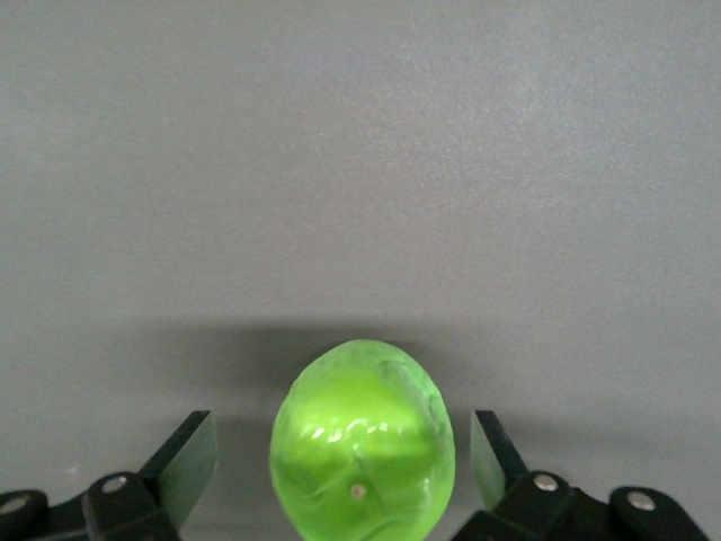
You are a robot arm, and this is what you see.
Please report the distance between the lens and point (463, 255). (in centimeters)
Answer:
19.7
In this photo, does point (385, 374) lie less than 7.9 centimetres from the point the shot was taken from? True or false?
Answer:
False
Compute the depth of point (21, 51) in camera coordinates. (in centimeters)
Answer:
20.1
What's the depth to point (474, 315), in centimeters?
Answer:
19.8
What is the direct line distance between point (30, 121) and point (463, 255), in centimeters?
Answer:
21.2
